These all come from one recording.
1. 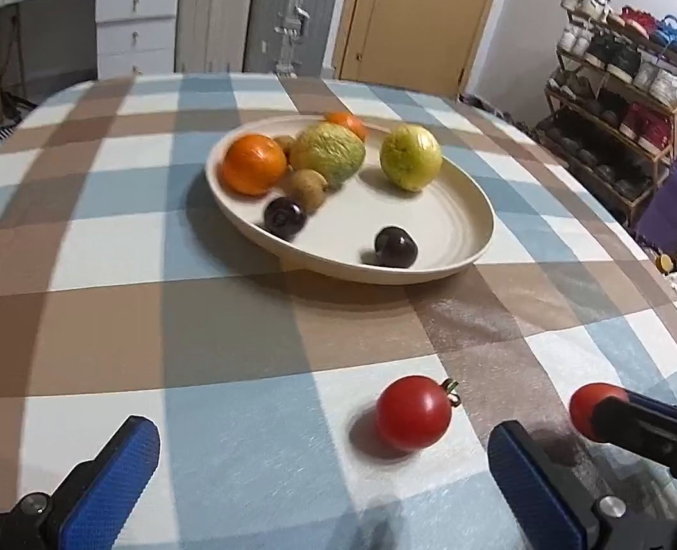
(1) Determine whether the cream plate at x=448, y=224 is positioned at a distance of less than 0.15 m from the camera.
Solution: no
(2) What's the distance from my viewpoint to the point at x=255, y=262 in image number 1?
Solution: The camera is 0.215 m from the point at x=255, y=262 in image number 1.
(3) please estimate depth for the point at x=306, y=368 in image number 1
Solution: That's 0.171 m.
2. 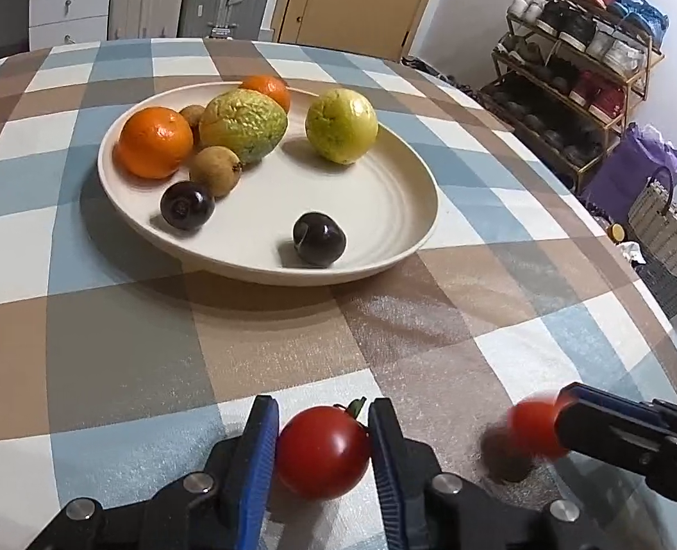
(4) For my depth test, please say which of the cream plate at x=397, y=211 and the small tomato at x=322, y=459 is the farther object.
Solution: The cream plate is the more distant one.
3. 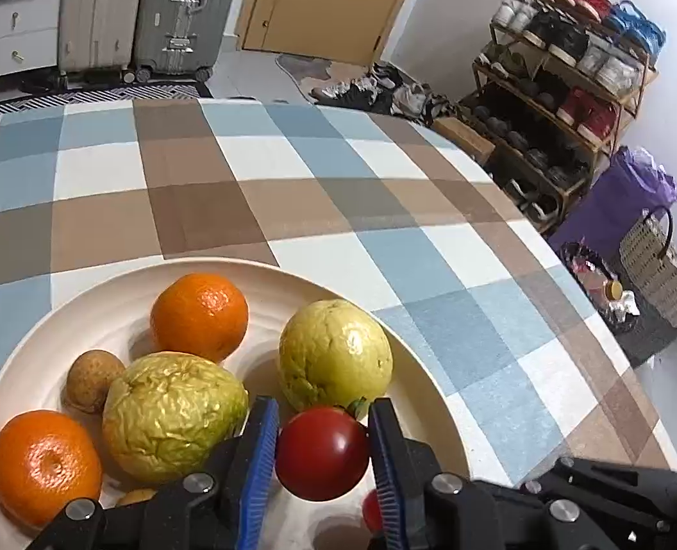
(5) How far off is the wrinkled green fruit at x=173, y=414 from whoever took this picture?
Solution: About 0.104 m.
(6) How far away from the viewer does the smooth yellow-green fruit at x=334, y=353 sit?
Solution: Estimated at 0.139 m.
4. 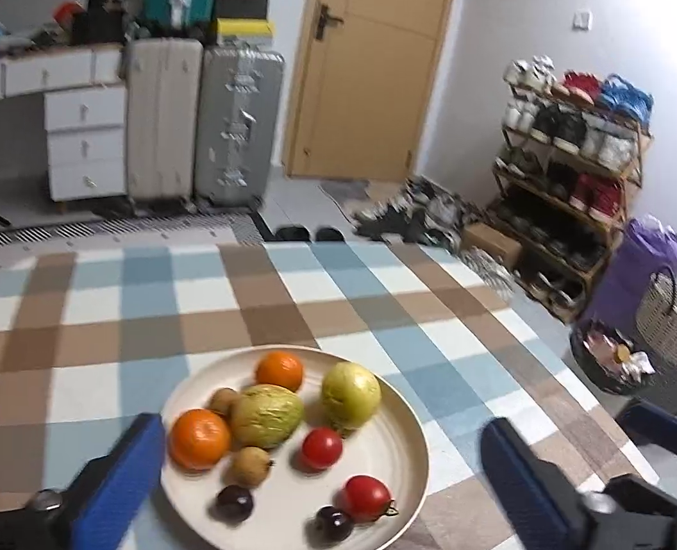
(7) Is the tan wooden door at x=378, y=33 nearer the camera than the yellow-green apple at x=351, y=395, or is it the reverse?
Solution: Pretty sure it's the yellow-green apple.
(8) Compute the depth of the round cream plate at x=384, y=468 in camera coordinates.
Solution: The depth is 0.273 m.
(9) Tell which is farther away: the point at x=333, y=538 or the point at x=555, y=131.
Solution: The more distant is the point at x=555, y=131.
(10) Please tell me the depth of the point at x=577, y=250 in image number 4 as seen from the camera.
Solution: It's about 1.451 m away.
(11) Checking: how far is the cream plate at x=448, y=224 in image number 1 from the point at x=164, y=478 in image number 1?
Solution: ~0.242 m
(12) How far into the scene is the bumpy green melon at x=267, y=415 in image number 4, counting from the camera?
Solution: 0.250 m or so.
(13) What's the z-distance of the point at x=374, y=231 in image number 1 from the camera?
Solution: It's about 0.254 m away.
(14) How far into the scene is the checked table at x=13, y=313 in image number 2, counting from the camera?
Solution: 0.126 m.
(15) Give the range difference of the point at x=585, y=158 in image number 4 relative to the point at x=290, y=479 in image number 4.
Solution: by 1.048 m
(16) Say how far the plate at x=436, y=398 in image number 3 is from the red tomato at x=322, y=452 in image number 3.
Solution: roughly 0.079 m
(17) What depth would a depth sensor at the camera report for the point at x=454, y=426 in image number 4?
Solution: Its depth is about 0.328 m.
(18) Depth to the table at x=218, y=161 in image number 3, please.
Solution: 0.279 m.
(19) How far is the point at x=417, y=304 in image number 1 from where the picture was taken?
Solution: Somewhere near 0.216 m.
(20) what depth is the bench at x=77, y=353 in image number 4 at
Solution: Close to 0.306 m.
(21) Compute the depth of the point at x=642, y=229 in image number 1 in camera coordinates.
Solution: Somewhere near 1.174 m.
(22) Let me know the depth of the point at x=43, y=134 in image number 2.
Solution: The depth is 0.211 m.
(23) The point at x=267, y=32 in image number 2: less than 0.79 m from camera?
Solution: no
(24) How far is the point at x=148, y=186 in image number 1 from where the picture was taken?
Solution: It's about 0.252 m away.
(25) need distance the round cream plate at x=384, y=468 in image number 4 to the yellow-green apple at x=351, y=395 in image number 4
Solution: They're about 0.065 m apart.
